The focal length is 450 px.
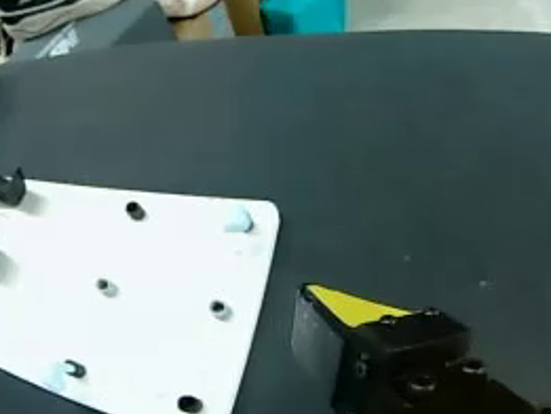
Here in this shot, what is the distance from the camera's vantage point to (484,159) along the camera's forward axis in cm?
30.0

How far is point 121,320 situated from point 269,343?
9.5 centimetres

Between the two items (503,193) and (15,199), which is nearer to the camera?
(503,193)

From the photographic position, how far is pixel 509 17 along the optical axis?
1.413 meters

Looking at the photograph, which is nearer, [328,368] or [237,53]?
[328,368]

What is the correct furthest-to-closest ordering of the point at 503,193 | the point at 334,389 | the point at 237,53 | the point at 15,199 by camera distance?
1. the point at 237,53
2. the point at 15,199
3. the point at 503,193
4. the point at 334,389

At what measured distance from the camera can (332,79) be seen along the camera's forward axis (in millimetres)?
363

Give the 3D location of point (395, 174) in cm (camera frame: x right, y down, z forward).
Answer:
(8.6, -2.0, 30.8)

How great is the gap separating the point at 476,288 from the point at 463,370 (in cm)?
20.6

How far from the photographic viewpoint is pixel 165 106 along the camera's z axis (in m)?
0.377

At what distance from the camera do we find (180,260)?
289mm

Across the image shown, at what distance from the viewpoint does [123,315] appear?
0.272m

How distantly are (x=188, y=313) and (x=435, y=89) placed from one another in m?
0.250

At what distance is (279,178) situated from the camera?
1.052 ft

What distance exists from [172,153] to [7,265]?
16.2 centimetres

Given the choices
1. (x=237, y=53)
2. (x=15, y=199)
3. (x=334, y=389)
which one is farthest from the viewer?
(x=237, y=53)

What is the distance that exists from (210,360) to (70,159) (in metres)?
0.224

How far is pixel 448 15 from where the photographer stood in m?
1.466

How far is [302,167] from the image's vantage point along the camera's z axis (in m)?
0.323

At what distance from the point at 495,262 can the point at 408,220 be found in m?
0.067

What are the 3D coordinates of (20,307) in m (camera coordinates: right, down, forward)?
(-0.179, 0.081, 0.282)

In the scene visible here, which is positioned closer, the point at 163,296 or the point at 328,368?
the point at 328,368

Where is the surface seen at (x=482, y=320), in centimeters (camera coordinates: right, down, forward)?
(13.0, 7.1, 24.8)
